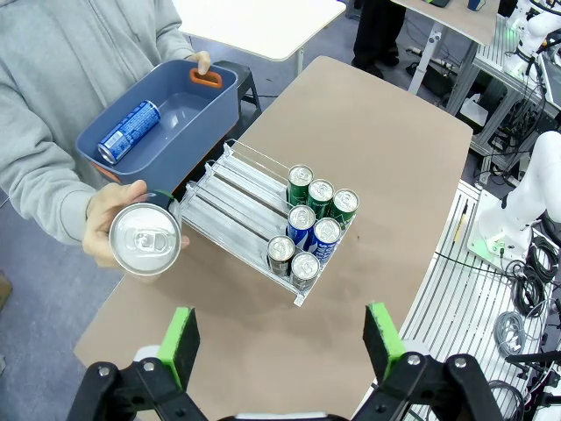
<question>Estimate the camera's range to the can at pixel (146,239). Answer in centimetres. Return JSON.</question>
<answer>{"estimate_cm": 30}</answer>
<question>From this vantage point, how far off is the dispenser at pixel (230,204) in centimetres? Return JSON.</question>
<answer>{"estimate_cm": 75}</answer>
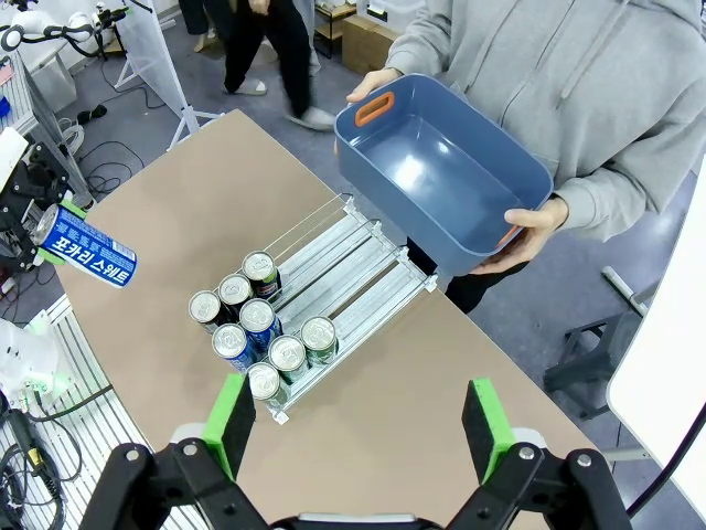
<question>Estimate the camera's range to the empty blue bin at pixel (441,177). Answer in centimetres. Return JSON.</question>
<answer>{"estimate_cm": 60}</answer>
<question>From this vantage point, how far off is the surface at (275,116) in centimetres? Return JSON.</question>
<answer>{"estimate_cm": 208}</answer>
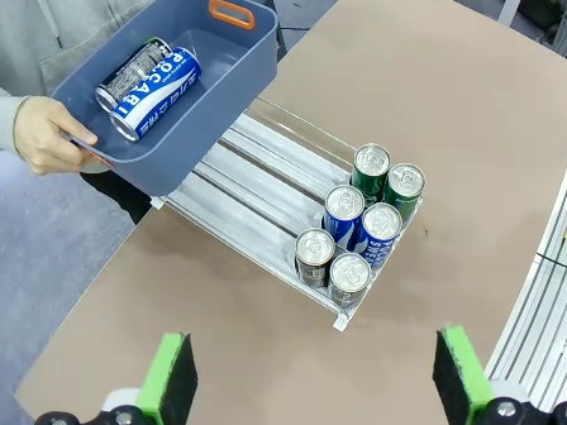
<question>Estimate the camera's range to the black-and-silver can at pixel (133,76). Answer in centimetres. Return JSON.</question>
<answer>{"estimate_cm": 56}</answer>
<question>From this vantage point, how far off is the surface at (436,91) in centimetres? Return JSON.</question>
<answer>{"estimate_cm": 83}</answer>
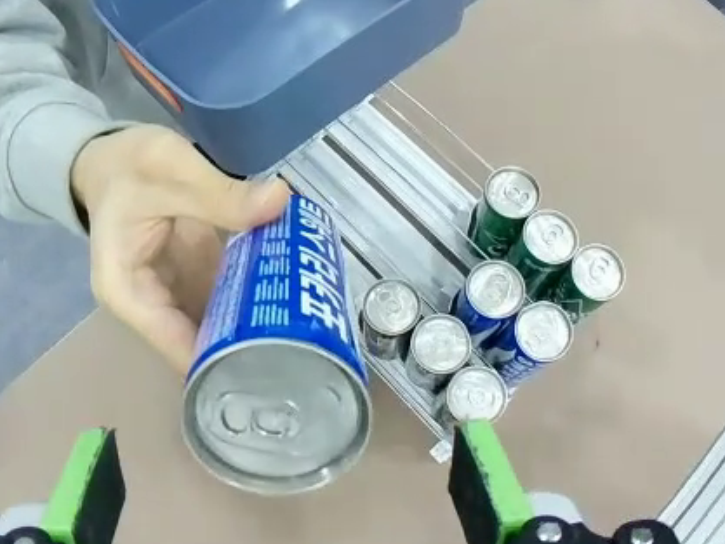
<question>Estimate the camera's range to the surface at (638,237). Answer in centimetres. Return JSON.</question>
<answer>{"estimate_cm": 70}</answer>
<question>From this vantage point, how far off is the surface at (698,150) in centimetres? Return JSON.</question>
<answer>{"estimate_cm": 73}</answer>
